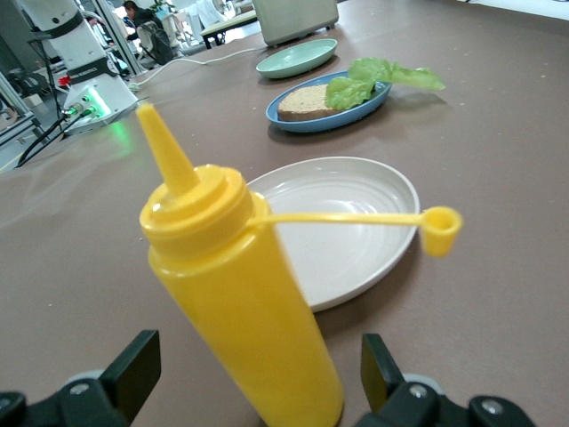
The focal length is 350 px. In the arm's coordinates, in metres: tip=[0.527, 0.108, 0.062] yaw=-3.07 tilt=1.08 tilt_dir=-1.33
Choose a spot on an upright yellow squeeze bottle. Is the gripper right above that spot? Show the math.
Upright yellow squeeze bottle: at (240, 294)
Where the gripper would land: (264, 340)
Gap right in the picture ~ 0.012 m (measured in the arm's xy plane; from this camera angle, the point appears left of the landing spot)
Gap up in the picture ~ -0.022 m (measured in the arm's xy plane; from this camera angle, the point appears above the landing spot)
Picture right, in the arm's axes = (cos(yaw), sin(yaw)) = (cos(-3.07), sin(-3.07)) = (-0.997, -0.072)
Picture up, in the arm's axes = (-sin(yaw), cos(yaw)) = (0.072, -0.997)
Move = gap right * picture right + gap up * picture up = 0.012 * (-0.997, -0.072) + (-0.022) * (0.072, -0.997) = (-0.014, 0.021) m
Goal = tip + move = (0.527, 0.108) + (-0.014, 0.021) = (0.513, 0.129) m
Length of the move = sqrt((-0.014)**2 + 0.021**2) = 0.025 m
Lined up (within 0.02 m)? 0.025 >= 0.02, so no
